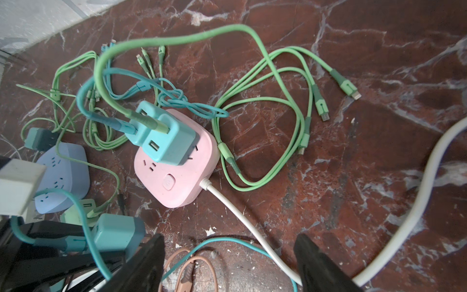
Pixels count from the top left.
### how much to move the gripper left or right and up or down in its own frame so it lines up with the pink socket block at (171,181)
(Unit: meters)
The sideways and vertical offset from the gripper's axis to the pink socket block at (171,181) is 0.064 meters left and 0.034 meters down.

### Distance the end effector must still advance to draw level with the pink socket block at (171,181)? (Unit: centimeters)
That'd be 9.5 centimeters.

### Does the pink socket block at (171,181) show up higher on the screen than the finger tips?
Yes.

